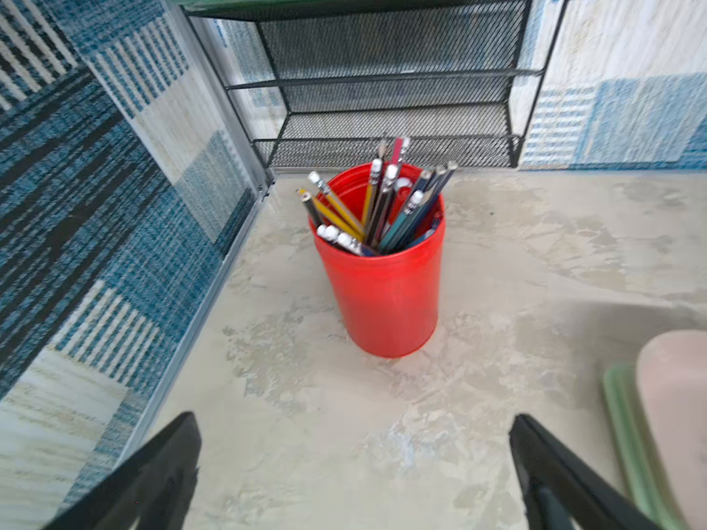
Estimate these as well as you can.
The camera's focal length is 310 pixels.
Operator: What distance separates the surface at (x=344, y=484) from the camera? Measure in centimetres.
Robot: 26.9
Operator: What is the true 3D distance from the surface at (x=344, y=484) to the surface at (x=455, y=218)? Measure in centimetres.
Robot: 30.9
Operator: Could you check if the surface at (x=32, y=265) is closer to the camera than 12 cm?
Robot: No
